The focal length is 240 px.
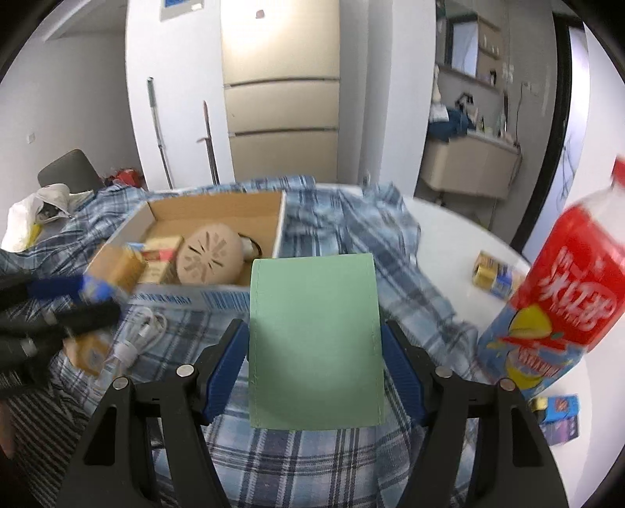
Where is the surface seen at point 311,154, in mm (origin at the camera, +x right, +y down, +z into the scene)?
(-2, -505, 1059)

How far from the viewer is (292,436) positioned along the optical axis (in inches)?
5.41

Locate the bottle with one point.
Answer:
[554, 296]

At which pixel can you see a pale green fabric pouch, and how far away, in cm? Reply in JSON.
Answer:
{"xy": [314, 347], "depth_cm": 11.3}

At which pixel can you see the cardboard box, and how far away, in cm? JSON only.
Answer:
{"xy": [211, 211], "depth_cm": 34.1}

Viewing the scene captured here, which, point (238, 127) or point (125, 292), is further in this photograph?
point (238, 127)

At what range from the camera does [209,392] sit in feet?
0.210

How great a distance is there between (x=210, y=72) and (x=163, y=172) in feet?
2.746

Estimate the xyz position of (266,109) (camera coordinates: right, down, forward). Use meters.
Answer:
(-0.199, -0.677, 0.908)

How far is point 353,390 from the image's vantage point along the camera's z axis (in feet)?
0.336

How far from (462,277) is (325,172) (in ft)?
3.229

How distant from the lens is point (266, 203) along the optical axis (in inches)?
13.24

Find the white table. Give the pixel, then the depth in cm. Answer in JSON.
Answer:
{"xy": [449, 231], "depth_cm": 34.3}

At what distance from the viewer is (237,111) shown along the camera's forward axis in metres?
0.904

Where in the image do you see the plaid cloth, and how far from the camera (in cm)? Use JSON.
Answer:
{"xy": [312, 460], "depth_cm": 12.3}

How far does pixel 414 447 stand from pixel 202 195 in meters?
0.385

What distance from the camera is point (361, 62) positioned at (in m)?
1.118

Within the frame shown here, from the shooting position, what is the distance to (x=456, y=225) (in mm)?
358

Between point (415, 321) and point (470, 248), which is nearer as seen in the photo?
point (415, 321)

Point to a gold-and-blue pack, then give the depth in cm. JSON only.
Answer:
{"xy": [494, 275], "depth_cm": 23.0}

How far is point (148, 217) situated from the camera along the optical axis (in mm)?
325

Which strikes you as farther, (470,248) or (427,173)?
(427,173)

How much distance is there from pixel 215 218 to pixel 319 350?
0.300m
